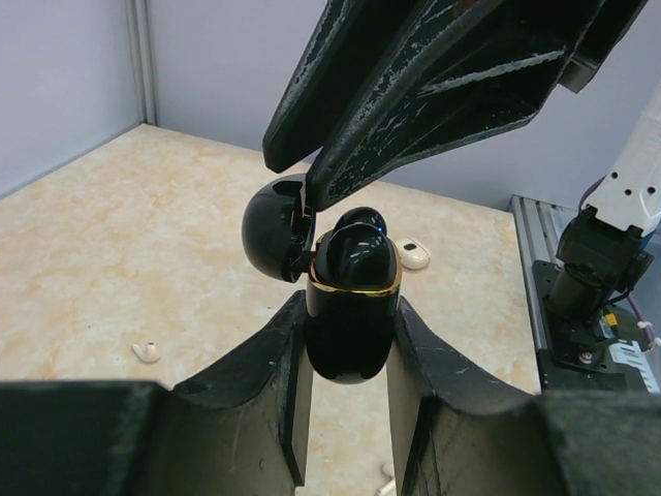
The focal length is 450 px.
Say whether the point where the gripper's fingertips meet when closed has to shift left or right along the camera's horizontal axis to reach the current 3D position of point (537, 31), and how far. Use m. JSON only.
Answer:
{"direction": "right", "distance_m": 0.050}

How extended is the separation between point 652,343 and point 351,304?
58.7 centimetres

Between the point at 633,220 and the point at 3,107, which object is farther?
the point at 3,107

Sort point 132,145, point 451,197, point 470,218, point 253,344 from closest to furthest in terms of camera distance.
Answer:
point 253,344, point 470,218, point 132,145, point 451,197

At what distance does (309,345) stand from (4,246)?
0.56m

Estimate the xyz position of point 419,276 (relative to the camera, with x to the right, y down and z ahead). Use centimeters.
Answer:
(11.9, 3.8, 58.8)

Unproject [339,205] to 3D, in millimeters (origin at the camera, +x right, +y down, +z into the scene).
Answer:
(15, -68, 711)

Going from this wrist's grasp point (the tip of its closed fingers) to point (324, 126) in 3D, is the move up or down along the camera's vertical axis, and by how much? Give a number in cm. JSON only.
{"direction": "up", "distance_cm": 5.2}

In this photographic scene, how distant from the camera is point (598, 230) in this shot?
1.525 feet

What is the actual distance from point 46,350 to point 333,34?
43.9cm

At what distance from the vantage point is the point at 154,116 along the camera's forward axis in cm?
90.7

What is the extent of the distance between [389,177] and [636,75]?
0.43 m

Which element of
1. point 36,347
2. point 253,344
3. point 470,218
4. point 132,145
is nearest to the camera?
point 253,344

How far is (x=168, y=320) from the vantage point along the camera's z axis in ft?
1.54

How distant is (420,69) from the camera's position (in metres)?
0.10

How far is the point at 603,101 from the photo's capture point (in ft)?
2.29

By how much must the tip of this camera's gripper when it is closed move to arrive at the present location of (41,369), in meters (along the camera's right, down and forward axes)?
(-0.263, 0.089, 0.256)

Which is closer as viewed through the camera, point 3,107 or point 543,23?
point 543,23

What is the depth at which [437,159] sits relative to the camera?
0.82 metres

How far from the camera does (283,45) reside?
783mm

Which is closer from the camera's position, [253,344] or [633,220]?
[253,344]

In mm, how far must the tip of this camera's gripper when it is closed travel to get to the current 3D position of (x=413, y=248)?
464

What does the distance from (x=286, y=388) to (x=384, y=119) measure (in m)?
0.06

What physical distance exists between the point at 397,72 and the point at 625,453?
3.36 inches

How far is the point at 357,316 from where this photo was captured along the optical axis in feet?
0.33

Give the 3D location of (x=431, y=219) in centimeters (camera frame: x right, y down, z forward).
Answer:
(16.2, -4.6, 71.0)

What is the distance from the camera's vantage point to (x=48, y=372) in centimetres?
40.3
